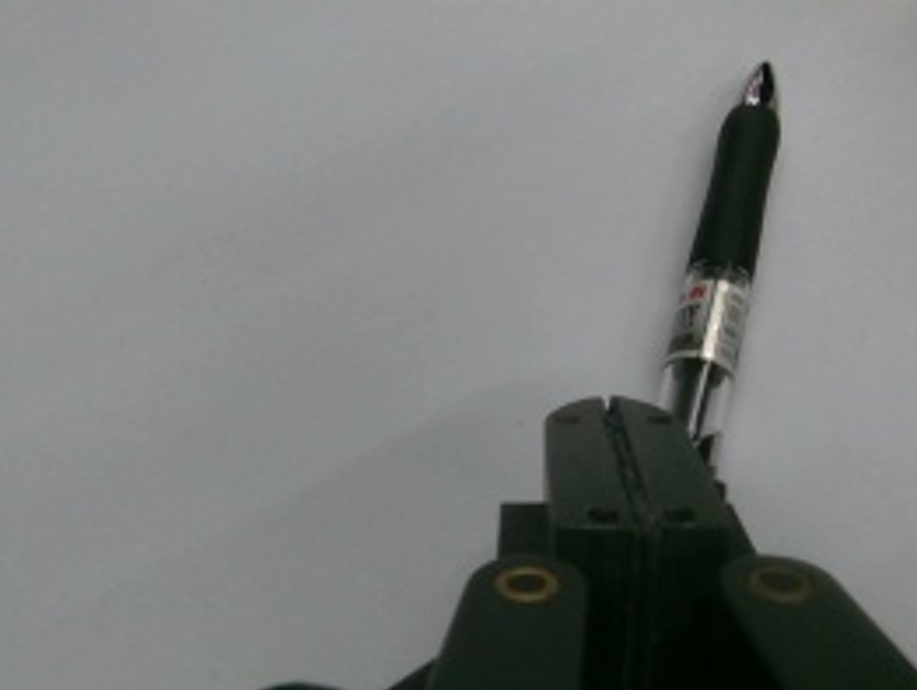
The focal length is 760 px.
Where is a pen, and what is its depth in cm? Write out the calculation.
Position in the image: (708, 334)
Opposite edges: (692, 253), (753, 267)
Size in pixels = sqrt((753 - 692)^2 + (267 - 253)^2) = 63 px
Physical size: about 1.1 cm
Depth = focal length * physical size / size in pixels = 760 * 1.1 / 63 = 13.3 cm
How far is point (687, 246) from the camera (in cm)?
14.3
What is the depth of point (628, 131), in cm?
15.4
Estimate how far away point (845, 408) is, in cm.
13.1
